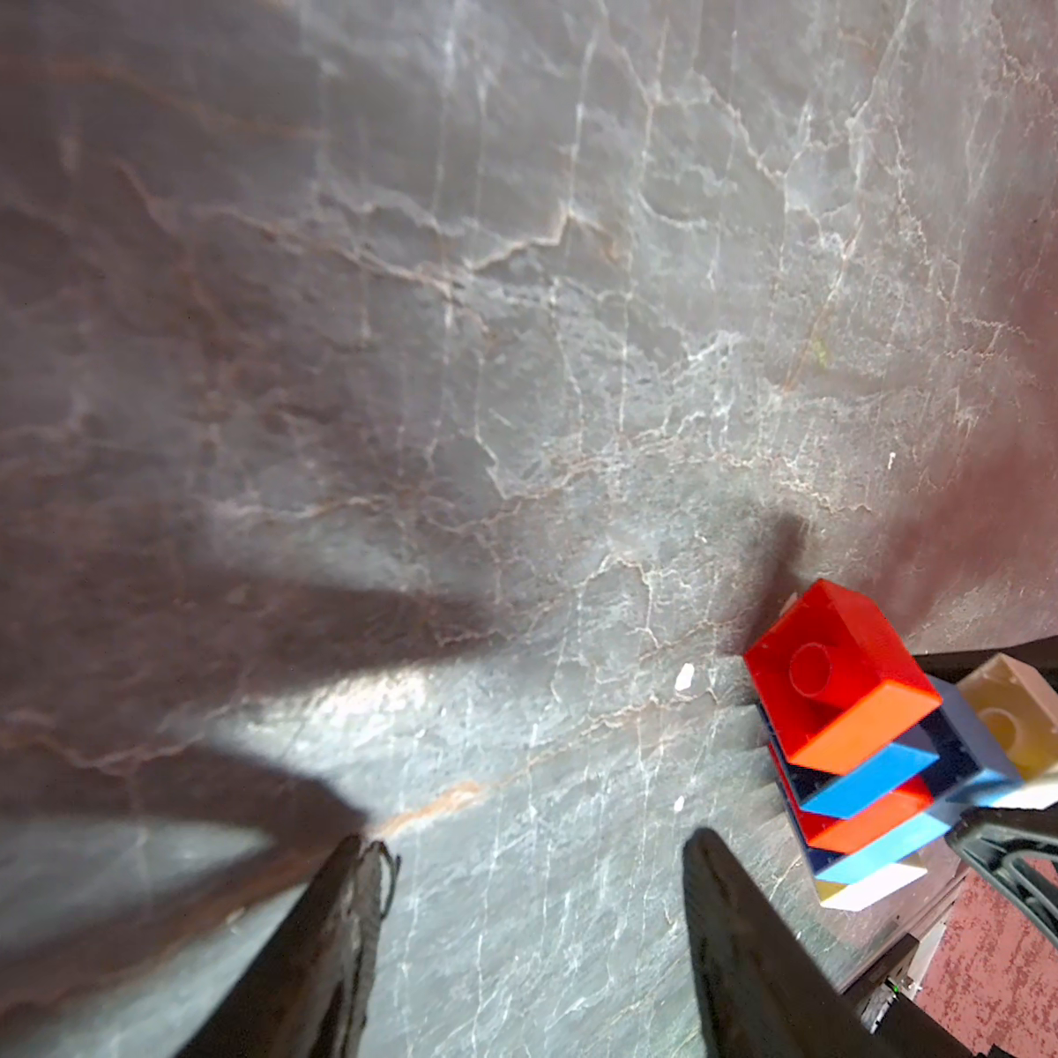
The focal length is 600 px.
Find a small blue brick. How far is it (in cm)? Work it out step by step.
Pixel: (832, 795)
Opposite edges: (798, 799), (939, 754)
Span in pixels = sqrt((939 - 798)**2 + (799 - 754)**2) = 148 px
True span ~ 3.6 cm
Distance = focal length * true span / span in pixels = 600 * 3.6 / 148 = 14.6 cm
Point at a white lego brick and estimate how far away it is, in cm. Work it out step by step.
Pixel: (845, 897)
Opposite edges: (820, 900), (927, 871)
Span in pixels = sqrt((927 - 820)**2 + (900 - 871)**2) = 111 px
True span ~ 3.5 cm
Distance = focal length * true span / span in pixels = 600 * 3.5 / 111 = 18.9 cm
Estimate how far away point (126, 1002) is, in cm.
8.3
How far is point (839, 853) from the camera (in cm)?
16.8
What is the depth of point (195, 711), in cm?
7.7
